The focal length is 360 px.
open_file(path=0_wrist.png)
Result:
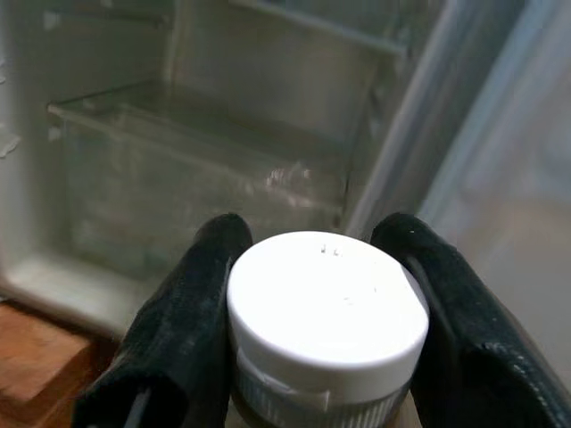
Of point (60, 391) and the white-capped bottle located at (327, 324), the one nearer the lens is the white-capped bottle located at (327, 324).
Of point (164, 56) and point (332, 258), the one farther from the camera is point (164, 56).
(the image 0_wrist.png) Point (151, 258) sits 51 centimeters from the camera.
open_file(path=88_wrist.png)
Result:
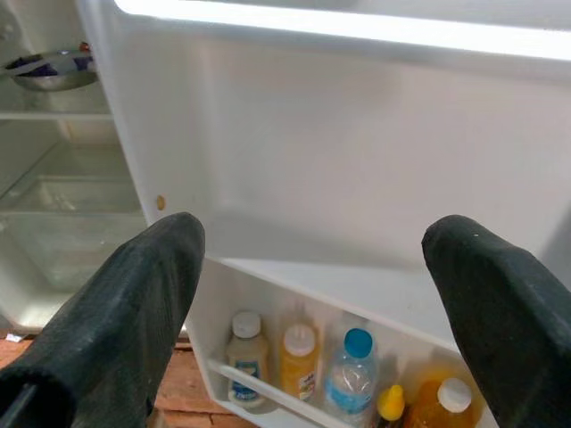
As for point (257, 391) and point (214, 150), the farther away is point (257, 391).
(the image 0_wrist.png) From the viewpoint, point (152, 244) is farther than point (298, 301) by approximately 44 centimeters.
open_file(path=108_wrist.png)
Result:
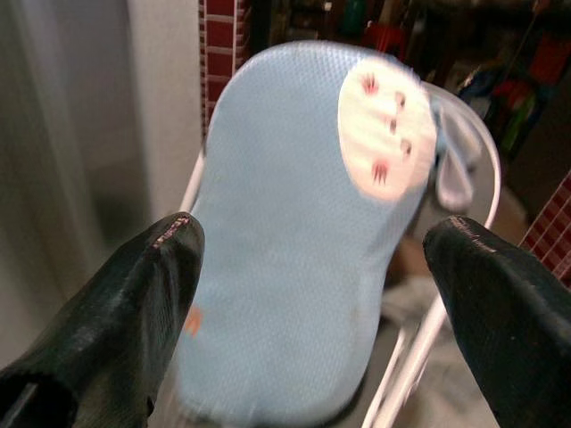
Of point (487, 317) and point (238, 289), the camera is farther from point (238, 289).
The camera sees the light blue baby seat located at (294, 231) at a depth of 42 centimeters.
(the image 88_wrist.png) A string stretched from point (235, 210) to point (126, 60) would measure 17 centimeters.
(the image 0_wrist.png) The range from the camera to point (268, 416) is 6 centimeters.
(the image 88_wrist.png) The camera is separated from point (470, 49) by 15 centimeters.
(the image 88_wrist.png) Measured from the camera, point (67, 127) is 79 centimeters away.
